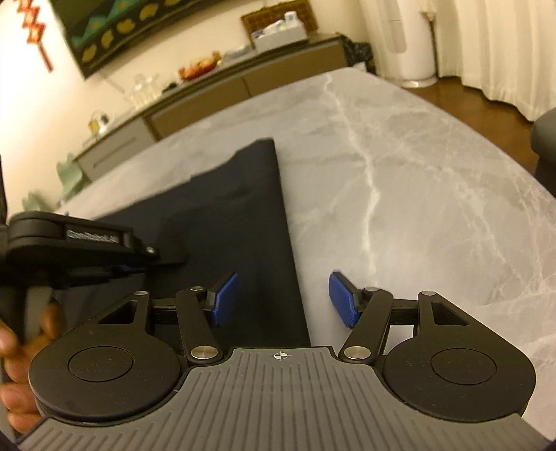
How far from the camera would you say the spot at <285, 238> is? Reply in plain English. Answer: Around 17.5 centimeters.
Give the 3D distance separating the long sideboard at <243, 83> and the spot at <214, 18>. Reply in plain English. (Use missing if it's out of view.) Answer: 57.1 centimeters
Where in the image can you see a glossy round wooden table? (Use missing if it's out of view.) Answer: missing
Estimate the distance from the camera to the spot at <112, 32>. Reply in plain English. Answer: The spot at <112, 32> sits about 95.7 centimeters away.
